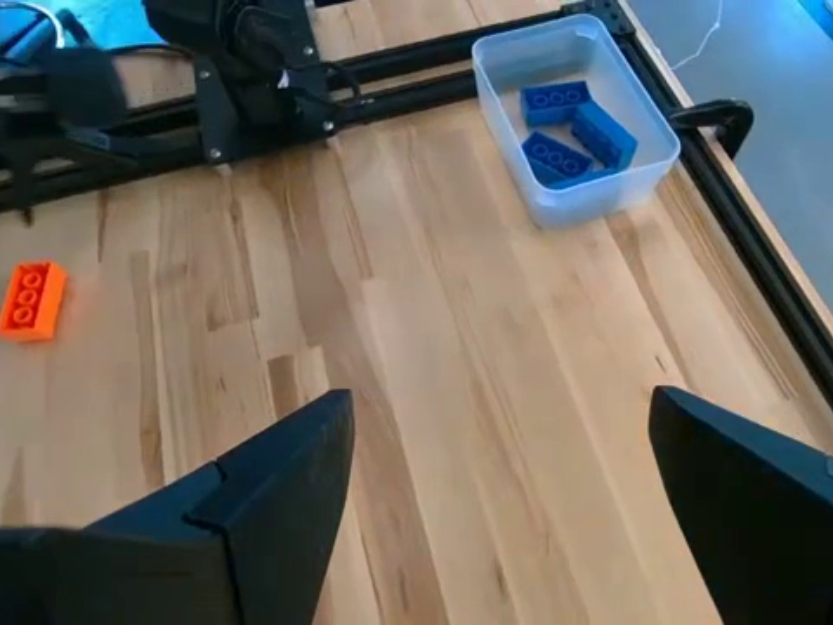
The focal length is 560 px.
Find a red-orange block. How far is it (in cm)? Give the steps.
Pixel: (33, 296)
Opposite edges: (23, 341), (41, 263)
Apparent size = sqrt((41 - 23)^2 + (341 - 263)^2) = 80 px
Actual size ≈ 6.9 cm
Distance = focal length * actual size / apparent size = 560 * 6.9 / 80 = 48.3 cm
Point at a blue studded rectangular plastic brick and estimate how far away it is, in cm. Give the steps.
Pixel: (550, 101)
Opposite edges: (523, 108), (590, 100)
Apparent size = sqrt((590 - 523)^2 + (108 - 100)^2) = 67 px
Actual size ≈ 6.8 cm
Distance = focal length * actual size / apparent size = 560 * 6.8 / 67 = 56.8 cm
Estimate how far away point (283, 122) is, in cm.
52.6
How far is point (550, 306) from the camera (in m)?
0.47
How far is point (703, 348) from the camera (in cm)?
45.5
